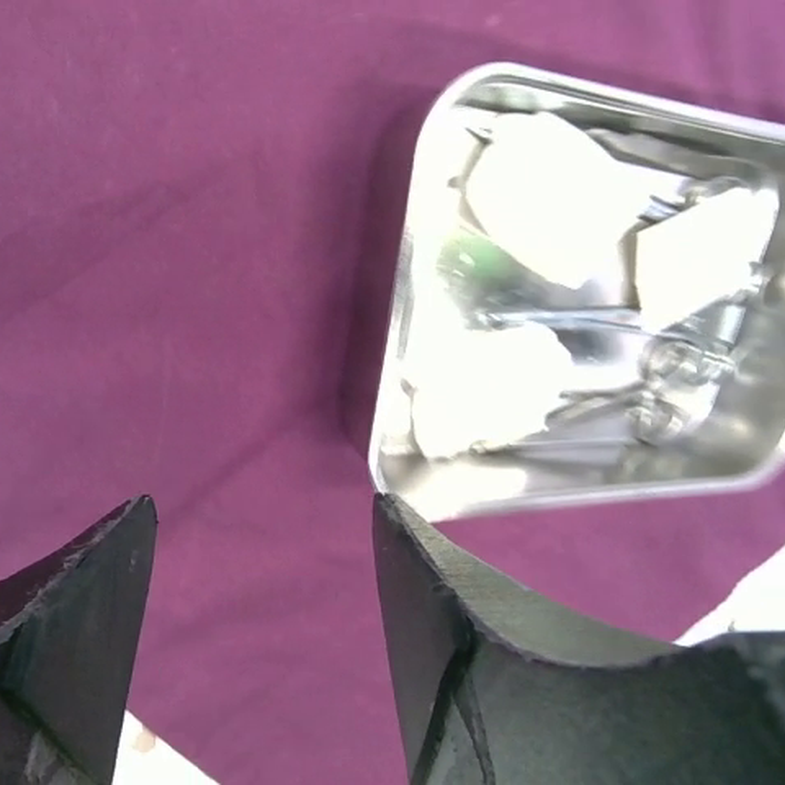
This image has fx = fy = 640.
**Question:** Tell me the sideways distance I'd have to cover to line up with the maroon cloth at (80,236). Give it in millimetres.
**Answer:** 64 to the left

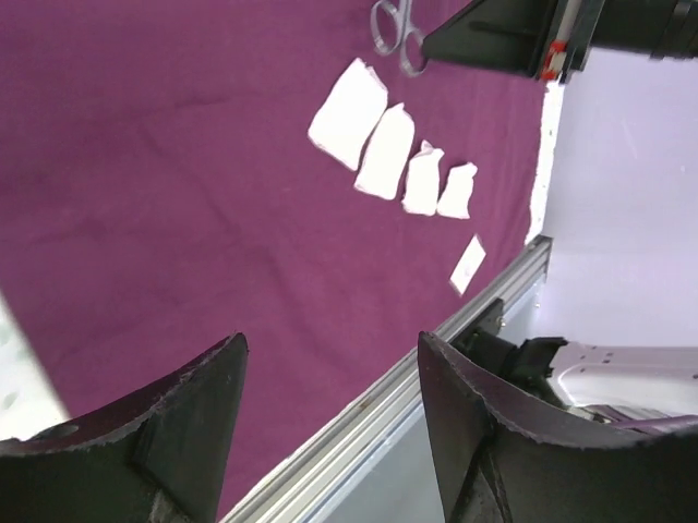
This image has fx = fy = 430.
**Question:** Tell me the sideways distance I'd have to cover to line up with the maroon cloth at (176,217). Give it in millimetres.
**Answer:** 92 to the left

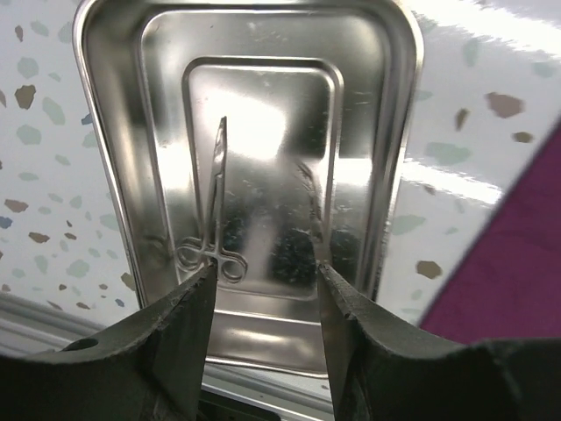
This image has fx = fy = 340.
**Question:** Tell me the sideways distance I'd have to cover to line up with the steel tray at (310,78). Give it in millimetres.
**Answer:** 23 to the right

